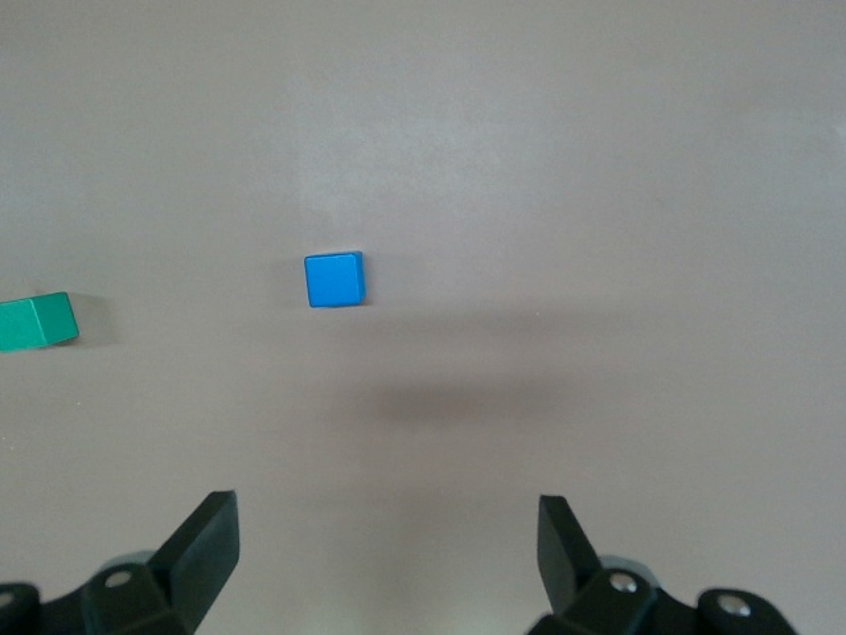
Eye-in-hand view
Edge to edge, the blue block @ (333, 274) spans 5.5 centimetres.
